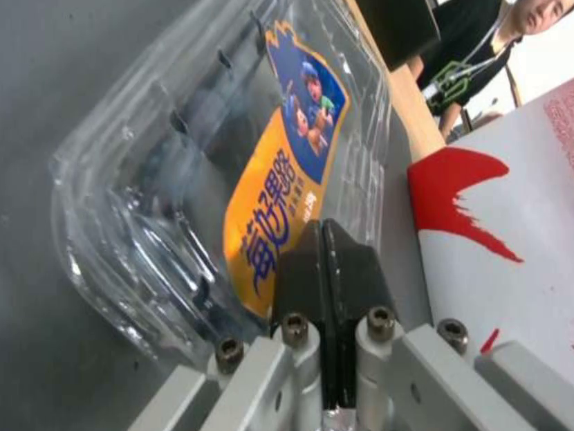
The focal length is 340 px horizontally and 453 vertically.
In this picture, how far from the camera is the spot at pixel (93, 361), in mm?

89

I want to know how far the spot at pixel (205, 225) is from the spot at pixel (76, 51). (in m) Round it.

0.06

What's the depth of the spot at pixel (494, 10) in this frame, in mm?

1524

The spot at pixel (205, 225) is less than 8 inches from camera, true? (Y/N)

Y.

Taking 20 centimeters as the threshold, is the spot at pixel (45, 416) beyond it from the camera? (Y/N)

N.

